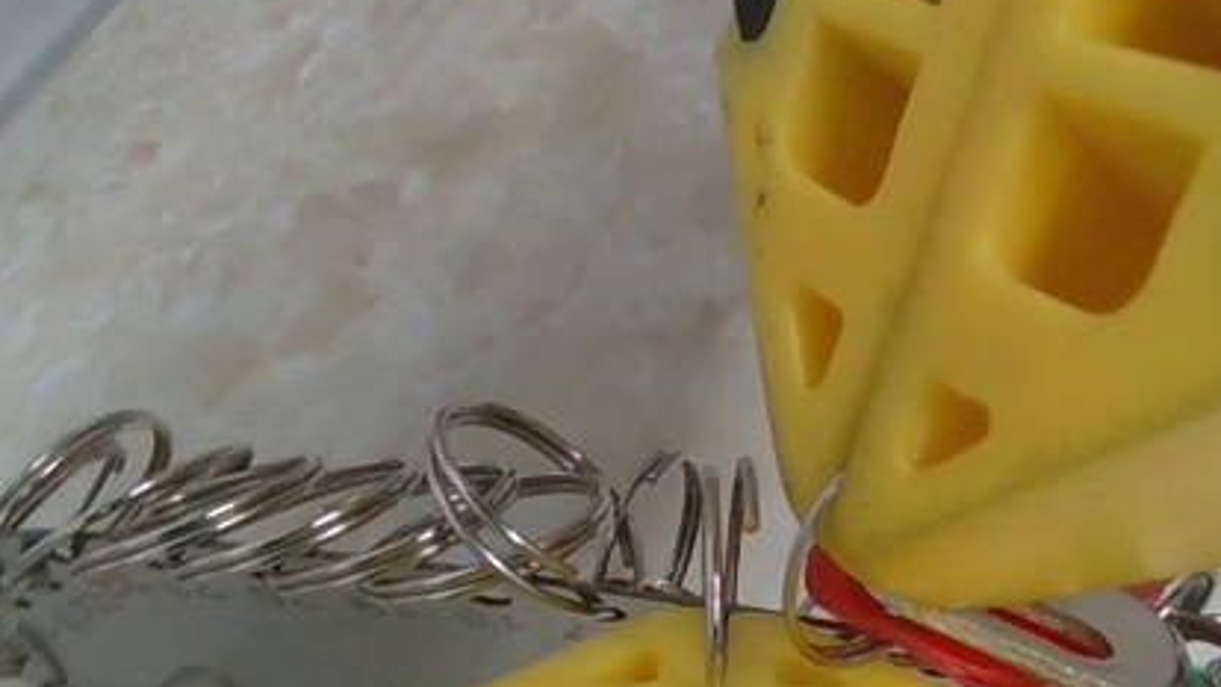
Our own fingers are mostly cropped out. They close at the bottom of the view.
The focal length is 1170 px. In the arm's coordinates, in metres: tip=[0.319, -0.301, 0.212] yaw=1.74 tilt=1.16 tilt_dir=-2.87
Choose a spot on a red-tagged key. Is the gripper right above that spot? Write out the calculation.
Red-tagged key: at (980, 644)
Where the gripper would land: below the picture
Gap right in the picture ≈ 0.021 m
Gap up in the picture ≈ 0.004 m
Picture right, in the arm's axes = (cos(yaw), sin(yaw)) = (cos(1.74), sin(1.74)) = (-0.168, 0.986)
Picture up, in the arm's axes = (-sin(yaw), cos(yaw)) = (-0.986, -0.168)
Move = gap right × picture right + gap up × picture up = 0.021 × (-0.168, 0.986) + 0.004 × (-0.986, -0.168) = (-0.007, 0.020) m
New position = tip + move = (0.319, -0.301) + (-0.007, 0.020) = (0.312, -0.281) m
Distance to move = √((-0.007)² + 0.020²) = 0.021 m
Lined up (within 0.02 m)? 0.021 ≥ 0.02, so no
